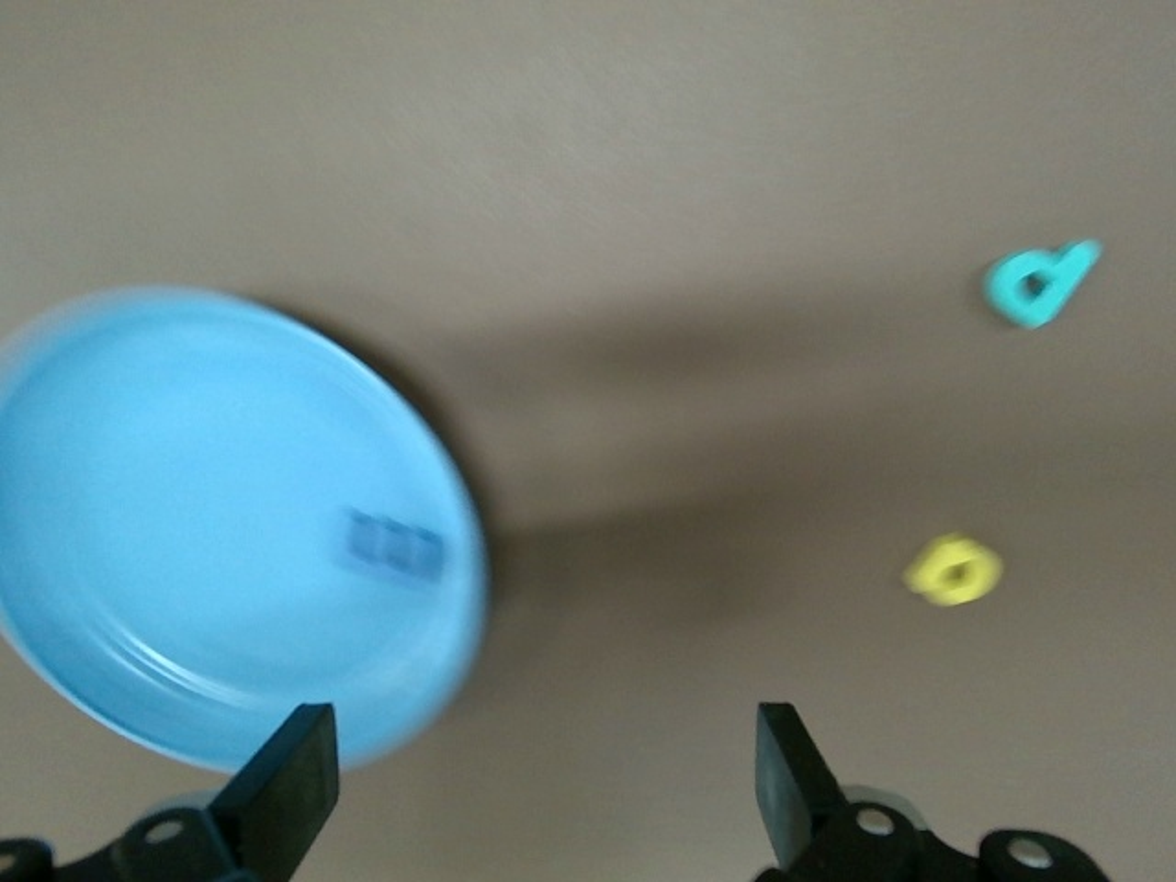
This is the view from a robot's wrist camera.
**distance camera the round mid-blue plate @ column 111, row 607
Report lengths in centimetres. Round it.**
30 centimetres or so.

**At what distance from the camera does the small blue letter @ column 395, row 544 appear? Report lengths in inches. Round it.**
It's roughly 11 inches from the lens.

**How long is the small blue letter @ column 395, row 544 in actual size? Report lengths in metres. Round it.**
Looks like 0.04 metres.

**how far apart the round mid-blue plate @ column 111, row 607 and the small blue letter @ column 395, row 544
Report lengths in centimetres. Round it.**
~13 centimetres

